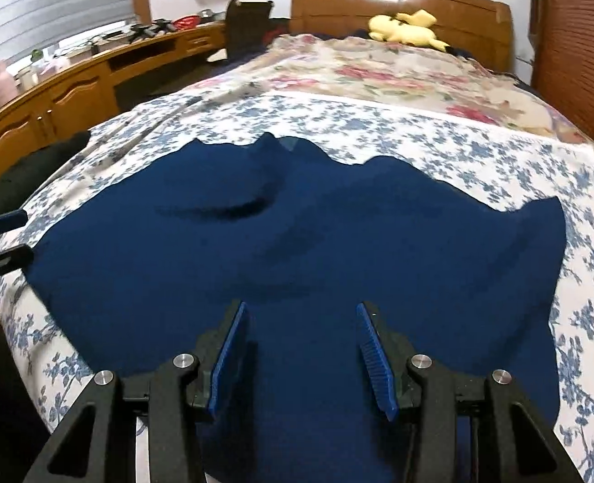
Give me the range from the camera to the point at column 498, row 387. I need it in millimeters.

60 millimeters

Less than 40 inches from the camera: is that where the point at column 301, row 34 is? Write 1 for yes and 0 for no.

0

